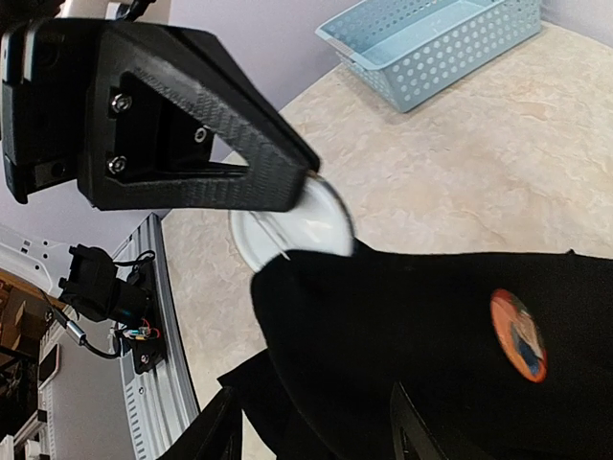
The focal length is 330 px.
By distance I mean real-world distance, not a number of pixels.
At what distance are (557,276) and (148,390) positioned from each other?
1.581 ft

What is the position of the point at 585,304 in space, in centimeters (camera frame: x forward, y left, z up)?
(17.9, -20.8, -5.6)

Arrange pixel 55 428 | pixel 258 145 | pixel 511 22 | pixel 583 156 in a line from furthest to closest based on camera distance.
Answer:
pixel 55 428 → pixel 511 22 → pixel 583 156 → pixel 258 145

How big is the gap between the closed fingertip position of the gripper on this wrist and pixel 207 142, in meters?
0.10

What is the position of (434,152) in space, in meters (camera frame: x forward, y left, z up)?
(0.332, -0.137, 0.084)

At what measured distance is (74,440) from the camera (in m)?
0.41

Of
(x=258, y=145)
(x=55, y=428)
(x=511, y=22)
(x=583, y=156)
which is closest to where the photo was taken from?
(x=258, y=145)

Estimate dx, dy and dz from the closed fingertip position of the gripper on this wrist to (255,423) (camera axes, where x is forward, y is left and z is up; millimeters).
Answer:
(162, 49, -120)

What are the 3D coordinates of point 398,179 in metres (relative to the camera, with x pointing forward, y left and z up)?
(0.339, -0.097, 0.054)

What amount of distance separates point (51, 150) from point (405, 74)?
34.9 centimetres

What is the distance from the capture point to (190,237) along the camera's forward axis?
0.49 meters

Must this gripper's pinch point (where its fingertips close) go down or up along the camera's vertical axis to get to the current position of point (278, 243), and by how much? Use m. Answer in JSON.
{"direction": "up", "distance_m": 0.049}

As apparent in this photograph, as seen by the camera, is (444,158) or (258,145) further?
(444,158)

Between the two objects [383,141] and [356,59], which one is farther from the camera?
[383,141]

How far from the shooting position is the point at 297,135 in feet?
0.29

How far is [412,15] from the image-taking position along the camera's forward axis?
459mm

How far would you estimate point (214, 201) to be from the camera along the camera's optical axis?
0.09 m

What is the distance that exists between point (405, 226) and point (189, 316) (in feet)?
0.97

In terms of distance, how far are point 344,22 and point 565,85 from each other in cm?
34.0

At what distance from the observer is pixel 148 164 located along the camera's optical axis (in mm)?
104

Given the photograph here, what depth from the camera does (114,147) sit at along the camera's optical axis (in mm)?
91

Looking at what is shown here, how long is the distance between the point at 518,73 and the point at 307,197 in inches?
15.72

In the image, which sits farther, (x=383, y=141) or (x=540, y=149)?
(x=383, y=141)

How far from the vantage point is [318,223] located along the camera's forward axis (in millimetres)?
89

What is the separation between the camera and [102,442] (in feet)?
1.21

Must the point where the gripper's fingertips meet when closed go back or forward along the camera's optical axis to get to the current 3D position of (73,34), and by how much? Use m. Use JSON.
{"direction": "back", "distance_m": 0.027}

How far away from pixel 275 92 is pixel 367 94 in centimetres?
19.3
